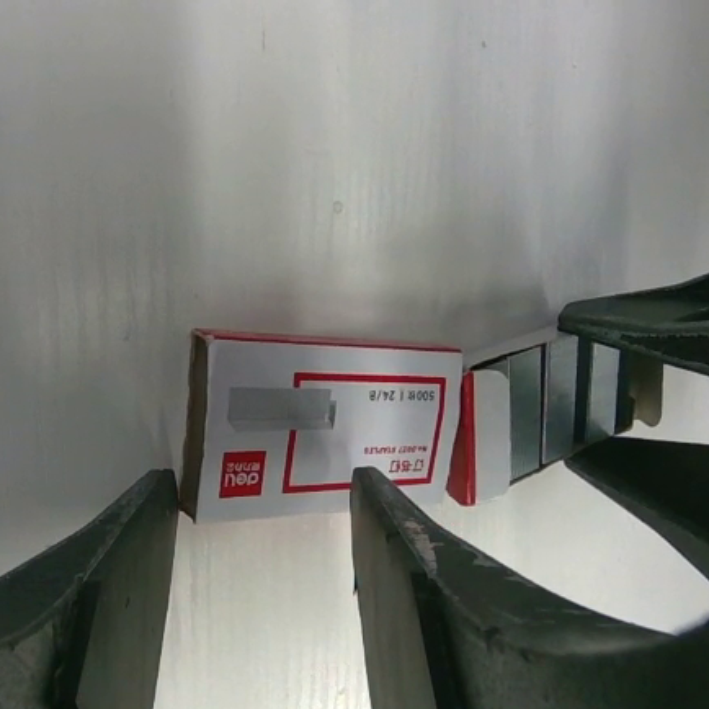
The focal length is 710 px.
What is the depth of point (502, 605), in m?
0.078
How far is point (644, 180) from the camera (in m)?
0.214
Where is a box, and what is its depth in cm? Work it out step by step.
Position in the image: (312, 407)
Opposite edges: (316, 511), (327, 339)
Size in pixels = √((327 − 316)² + (511 − 339)²) = 172 px
True size ≈ 3.9 cm
Depth = focal length × true size / size in pixels = 710 × 3.9 / 172 = 16.1 cm
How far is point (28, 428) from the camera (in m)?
0.136
